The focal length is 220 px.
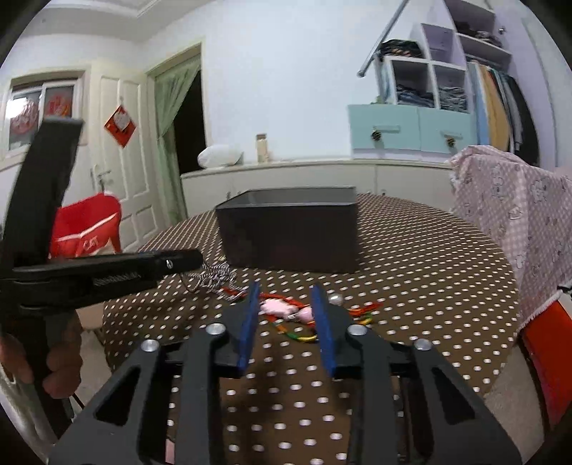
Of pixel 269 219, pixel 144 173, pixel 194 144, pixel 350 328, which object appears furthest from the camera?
pixel 194 144

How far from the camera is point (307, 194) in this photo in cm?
27.5

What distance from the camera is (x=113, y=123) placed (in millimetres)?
1293

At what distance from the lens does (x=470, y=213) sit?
74.5 centimetres

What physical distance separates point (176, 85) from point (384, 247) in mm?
2416

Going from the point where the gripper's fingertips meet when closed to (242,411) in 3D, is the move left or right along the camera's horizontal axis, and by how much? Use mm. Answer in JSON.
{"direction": "left", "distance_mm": 23}

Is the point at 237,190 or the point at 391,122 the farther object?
the point at 237,190

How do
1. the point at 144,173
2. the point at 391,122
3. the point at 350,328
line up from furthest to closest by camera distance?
the point at 144,173, the point at 391,122, the point at 350,328

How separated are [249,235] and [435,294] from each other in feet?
0.596

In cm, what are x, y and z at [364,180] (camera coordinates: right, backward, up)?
(36.7, -96.6, 24.5)

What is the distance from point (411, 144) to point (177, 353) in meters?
1.183

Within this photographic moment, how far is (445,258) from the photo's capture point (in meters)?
0.200

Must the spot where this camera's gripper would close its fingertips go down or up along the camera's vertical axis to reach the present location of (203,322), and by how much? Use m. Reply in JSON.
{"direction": "down", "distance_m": 0.033}

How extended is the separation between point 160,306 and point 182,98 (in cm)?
227.6

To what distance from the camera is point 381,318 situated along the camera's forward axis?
143 millimetres

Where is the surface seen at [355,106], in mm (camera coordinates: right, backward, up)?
(344, -924, 626)

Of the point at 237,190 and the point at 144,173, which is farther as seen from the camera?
the point at 144,173

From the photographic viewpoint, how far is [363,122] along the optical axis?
94.3cm

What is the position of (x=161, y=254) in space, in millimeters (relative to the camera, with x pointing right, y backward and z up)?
(-84, -133, -14)

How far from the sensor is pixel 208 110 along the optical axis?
154.2 cm

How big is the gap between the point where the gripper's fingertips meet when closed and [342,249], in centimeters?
8.6

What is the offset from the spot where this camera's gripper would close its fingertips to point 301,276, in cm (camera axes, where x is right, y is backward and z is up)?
(1.4, -7.9, -0.4)

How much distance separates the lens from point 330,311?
0.293 feet

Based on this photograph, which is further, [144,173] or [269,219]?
[144,173]

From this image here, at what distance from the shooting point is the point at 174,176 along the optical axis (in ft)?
7.625

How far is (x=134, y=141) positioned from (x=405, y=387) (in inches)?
91.92

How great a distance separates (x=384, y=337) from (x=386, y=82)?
4.018 feet
